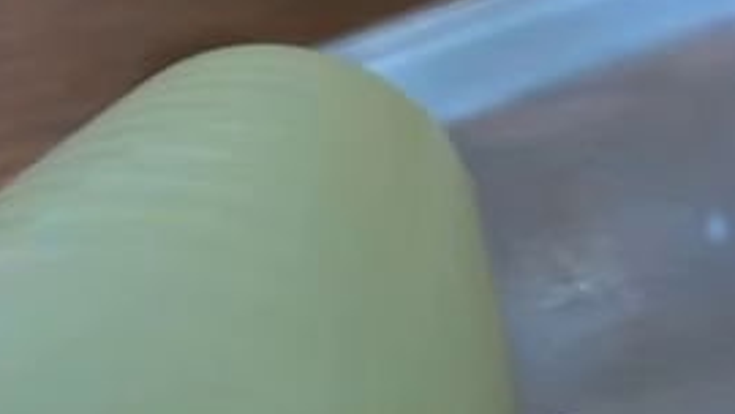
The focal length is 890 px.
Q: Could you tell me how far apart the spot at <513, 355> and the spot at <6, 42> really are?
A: Just about 0.239 m.
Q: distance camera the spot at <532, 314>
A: Somewhere near 0.347 m.
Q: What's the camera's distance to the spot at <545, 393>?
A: I'd estimate 0.343 m.
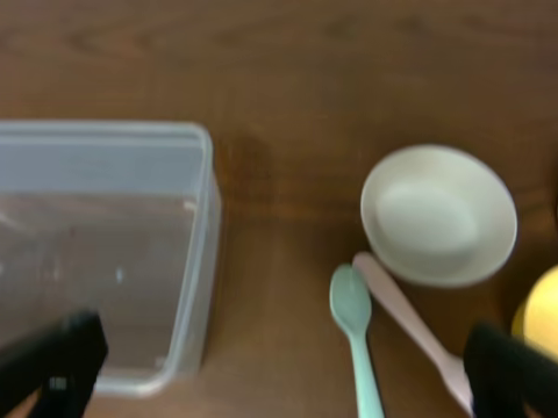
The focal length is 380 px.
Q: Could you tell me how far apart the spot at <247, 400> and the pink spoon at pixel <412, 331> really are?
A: Just about 0.141 m.
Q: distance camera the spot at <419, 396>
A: Somewhere near 0.283 m.
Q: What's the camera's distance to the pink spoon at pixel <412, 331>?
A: I'd estimate 0.302 m.
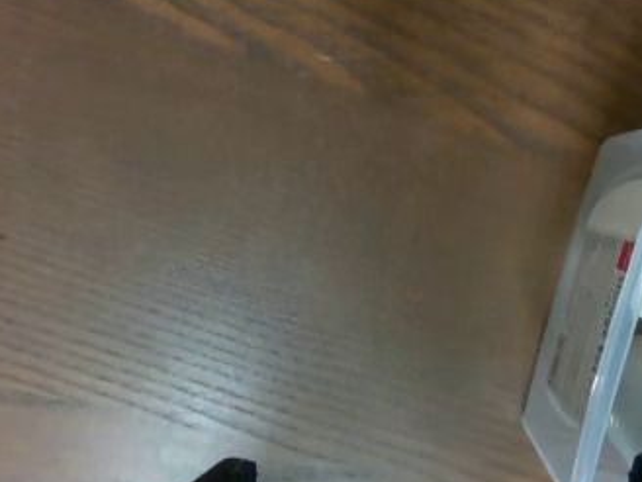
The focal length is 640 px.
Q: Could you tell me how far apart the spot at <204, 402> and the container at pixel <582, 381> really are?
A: Just about 0.181 m.
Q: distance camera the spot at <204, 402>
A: Somewhere near 0.323 m.
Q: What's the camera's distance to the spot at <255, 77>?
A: I'd estimate 0.304 m.
